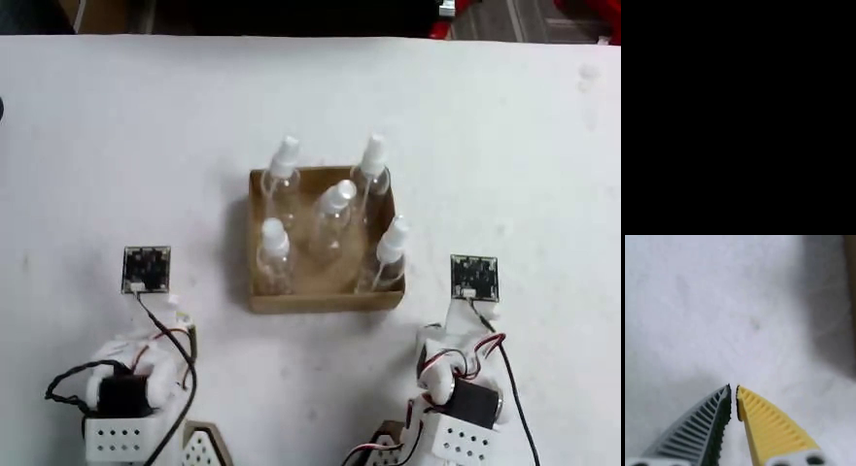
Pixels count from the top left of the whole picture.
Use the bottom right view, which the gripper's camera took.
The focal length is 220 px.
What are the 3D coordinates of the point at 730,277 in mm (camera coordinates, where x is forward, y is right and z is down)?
(169, -8, -56)

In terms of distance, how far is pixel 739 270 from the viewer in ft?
0.557

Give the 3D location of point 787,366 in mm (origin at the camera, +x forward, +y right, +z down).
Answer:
(154, 34, 12)

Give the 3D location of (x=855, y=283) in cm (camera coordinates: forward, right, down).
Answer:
(15.8, 8.4, -4.9)

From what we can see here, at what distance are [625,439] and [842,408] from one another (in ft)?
0.482

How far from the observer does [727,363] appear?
0.154m

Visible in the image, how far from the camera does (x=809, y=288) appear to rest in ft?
0.550

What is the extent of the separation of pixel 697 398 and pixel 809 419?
77mm

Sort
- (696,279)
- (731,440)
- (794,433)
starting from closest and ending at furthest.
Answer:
1. (794,433)
2. (731,440)
3. (696,279)

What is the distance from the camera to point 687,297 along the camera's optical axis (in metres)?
0.164

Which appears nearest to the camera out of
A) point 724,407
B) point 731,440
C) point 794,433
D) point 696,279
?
point 794,433

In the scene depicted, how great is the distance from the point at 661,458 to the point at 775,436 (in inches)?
1.73

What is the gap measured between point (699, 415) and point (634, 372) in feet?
0.242

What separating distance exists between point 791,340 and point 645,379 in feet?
0.348

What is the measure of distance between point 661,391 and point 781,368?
84mm

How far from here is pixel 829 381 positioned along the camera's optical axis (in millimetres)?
153

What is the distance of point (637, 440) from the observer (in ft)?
0.473

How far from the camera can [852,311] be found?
164mm

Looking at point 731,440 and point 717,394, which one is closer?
point 717,394

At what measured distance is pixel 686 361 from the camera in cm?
15.4

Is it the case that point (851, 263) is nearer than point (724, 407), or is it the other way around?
point (724, 407)

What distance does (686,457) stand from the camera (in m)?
0.080

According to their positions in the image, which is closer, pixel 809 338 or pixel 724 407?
pixel 724 407
